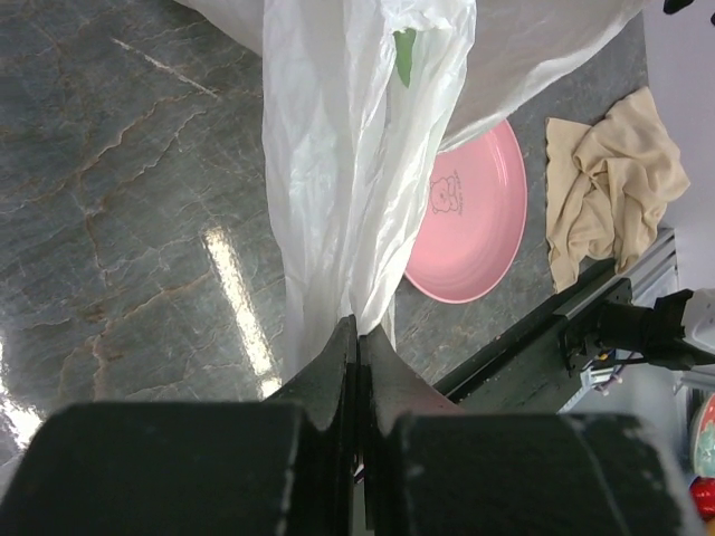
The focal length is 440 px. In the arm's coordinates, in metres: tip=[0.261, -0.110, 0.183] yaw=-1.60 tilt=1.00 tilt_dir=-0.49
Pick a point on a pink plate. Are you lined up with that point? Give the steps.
Pink plate: at (473, 223)
Spot straight below the gripper: (210, 292)
Offset right in the picture ≈ 0.260 m
Offset up in the picture ≈ 0.057 m
Picture right, in the arm's axes = (cos(yaw), sin(yaw)) = (cos(-1.60), sin(-1.60)) = (-0.029, -1.000)
Picture up, in the arm's axes = (-sin(yaw), cos(yaw)) = (1.000, -0.029)
Move = offset right × picture right + offset up × picture up = 0.260 × (-0.029, -1.000) + 0.057 × (1.000, -0.029) = (0.049, -0.262) m
Goal = tip + move = (0.261, -0.110) + (0.049, -0.262) = (0.310, -0.372) m
Distance to move = √(0.049² + (-0.262)²) = 0.267 m
Lined up (within 0.02 m)? 0.267 ≥ 0.02, so no
